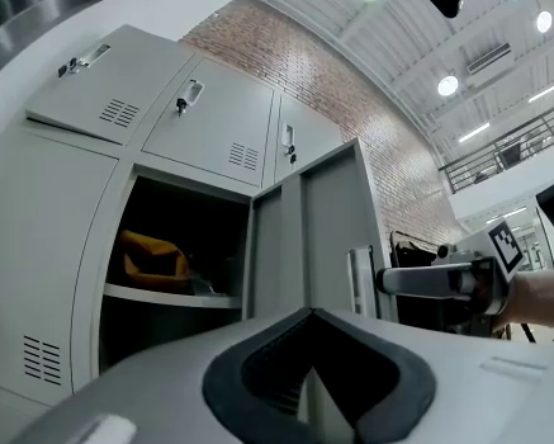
At what distance from the camera does the open door at (325, 223) appear? 26.0 centimetres
Relative to the camera, is the point at (367, 339) nearer than the point at (483, 222)? Reply YES or NO. YES
Which is closer: the point at (255, 251), the point at (334, 222)? the point at (334, 222)
